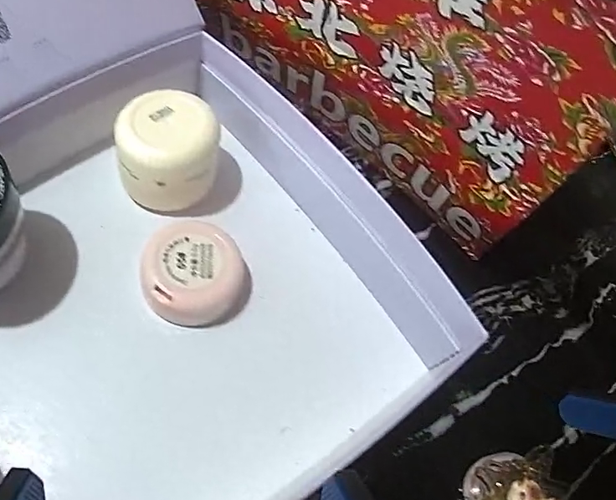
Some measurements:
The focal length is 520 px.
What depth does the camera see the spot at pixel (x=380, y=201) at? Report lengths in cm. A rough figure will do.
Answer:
24 cm.
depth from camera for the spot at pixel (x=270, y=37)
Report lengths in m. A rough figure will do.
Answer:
0.29 m.
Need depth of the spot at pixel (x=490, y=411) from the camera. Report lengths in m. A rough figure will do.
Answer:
0.27 m.
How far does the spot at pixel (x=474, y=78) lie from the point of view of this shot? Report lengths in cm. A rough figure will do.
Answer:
22 cm.
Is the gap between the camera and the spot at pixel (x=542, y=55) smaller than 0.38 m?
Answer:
Yes.
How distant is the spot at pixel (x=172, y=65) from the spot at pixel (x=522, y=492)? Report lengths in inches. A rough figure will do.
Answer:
11 in.
